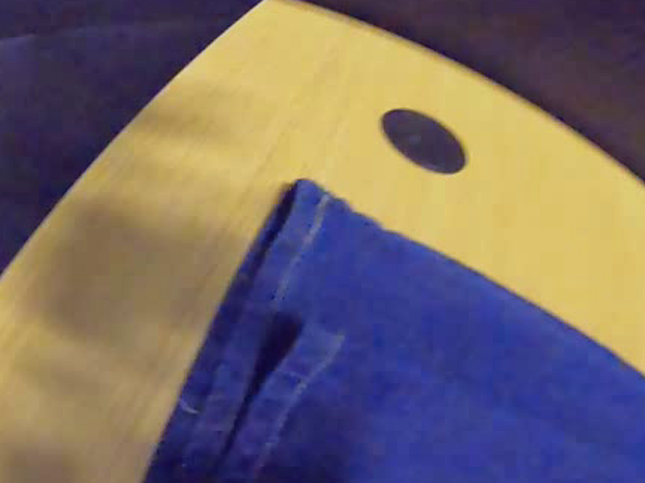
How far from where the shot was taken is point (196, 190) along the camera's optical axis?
7.78 inches

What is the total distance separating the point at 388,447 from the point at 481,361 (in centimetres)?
6.2

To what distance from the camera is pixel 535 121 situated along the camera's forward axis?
1.073 feet

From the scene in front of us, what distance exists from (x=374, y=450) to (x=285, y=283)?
0.076 meters

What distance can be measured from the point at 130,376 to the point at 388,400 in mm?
93

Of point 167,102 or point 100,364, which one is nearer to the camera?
point 100,364

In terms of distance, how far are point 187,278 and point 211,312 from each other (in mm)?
18

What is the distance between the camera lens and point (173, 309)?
162 mm

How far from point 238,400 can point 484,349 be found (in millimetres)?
110

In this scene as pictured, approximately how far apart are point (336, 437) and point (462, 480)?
5.7cm

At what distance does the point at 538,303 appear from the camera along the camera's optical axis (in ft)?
0.757

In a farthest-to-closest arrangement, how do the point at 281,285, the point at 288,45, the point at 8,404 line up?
1. the point at 288,45
2. the point at 281,285
3. the point at 8,404

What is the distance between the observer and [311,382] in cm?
15.7

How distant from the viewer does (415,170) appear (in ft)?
0.828

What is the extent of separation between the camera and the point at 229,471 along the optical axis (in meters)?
0.130

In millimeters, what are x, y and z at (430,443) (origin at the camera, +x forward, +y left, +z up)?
(160, -44, -81)

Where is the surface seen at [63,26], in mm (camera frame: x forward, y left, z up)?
(296, 178, 201)

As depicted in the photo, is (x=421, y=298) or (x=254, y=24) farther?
(x=254, y=24)

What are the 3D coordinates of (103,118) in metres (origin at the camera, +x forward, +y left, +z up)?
(0.343, 0.165, 0.118)

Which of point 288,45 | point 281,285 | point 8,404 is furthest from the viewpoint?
point 288,45

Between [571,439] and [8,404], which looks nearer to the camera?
[8,404]

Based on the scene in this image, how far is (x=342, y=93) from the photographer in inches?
10.70

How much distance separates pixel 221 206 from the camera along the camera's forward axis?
19.7 cm
